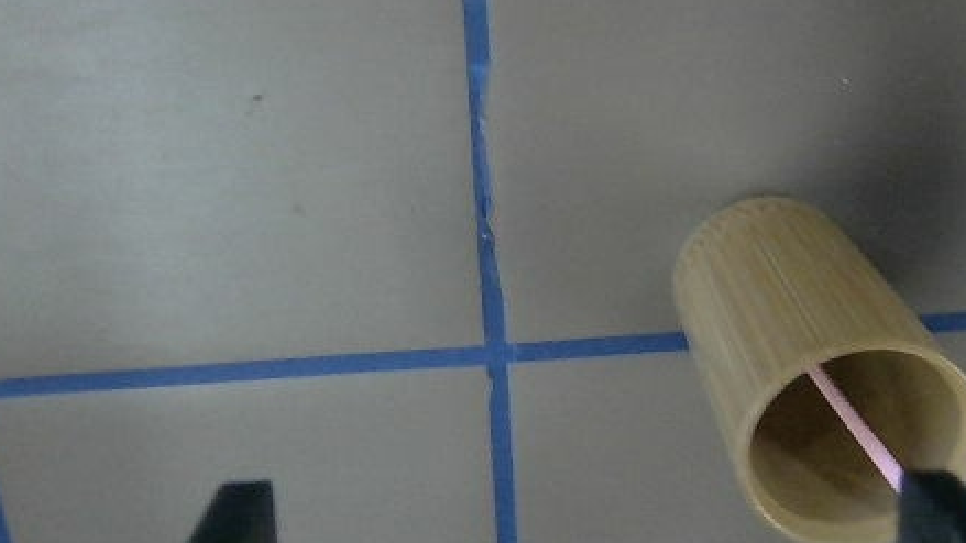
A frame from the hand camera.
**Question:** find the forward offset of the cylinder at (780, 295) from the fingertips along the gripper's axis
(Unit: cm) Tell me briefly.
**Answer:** That'd be 22.2 cm.

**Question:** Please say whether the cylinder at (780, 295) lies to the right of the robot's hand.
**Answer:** yes

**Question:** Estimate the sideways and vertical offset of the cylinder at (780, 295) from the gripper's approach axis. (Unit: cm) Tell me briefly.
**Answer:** Move 9.1 cm right and 2.5 cm down.

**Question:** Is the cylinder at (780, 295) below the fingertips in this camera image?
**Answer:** No.

